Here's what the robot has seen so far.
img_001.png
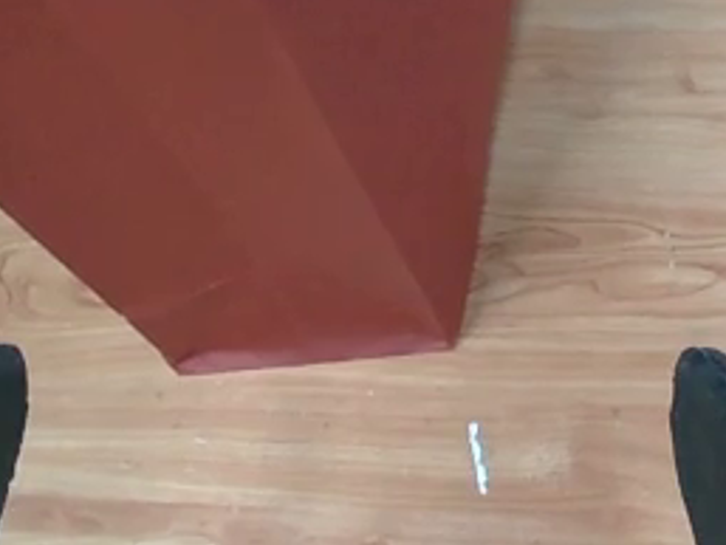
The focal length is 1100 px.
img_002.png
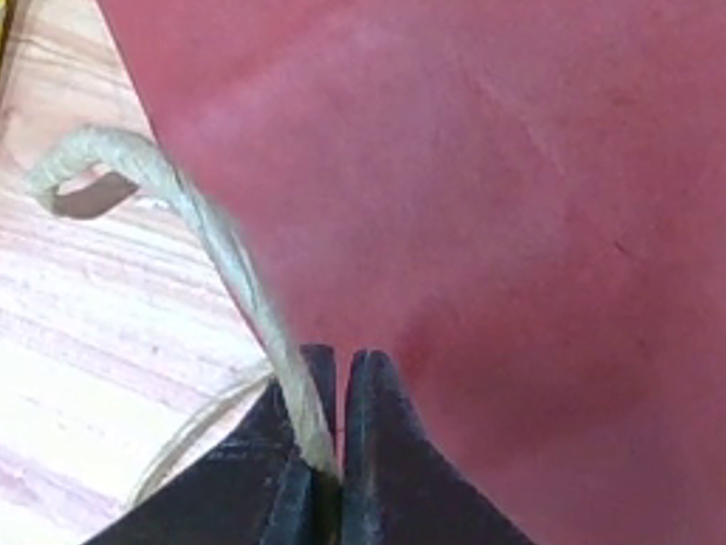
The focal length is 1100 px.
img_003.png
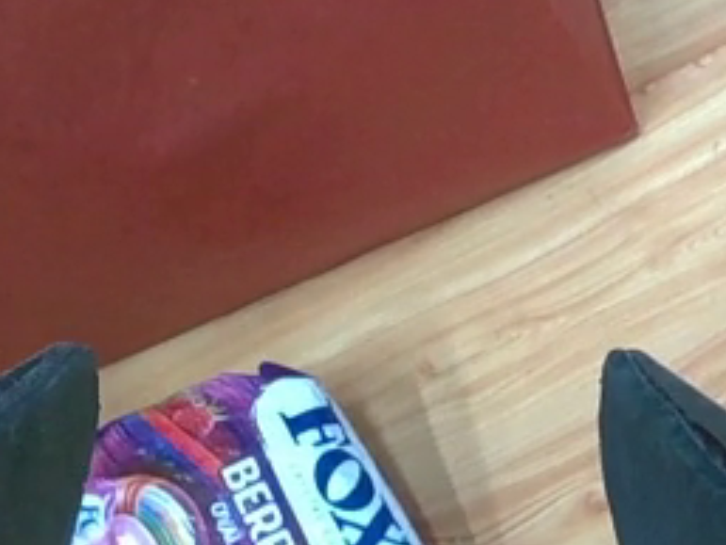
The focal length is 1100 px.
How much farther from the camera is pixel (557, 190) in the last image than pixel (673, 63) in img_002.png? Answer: 9.2 inches
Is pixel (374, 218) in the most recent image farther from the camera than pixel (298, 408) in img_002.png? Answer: Yes
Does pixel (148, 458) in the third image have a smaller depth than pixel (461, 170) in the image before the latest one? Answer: No
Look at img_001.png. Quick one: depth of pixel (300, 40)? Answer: 10.7 inches
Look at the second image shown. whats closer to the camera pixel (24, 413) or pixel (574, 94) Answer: Pixel (574, 94)
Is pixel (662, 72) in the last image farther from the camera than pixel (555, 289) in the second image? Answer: Yes
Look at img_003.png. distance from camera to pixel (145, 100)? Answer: 13.4 inches
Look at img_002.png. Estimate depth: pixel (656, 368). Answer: 6.3 inches
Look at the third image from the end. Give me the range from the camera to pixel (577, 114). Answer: 17.0 inches
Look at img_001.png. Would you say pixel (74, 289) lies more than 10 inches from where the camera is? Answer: Yes
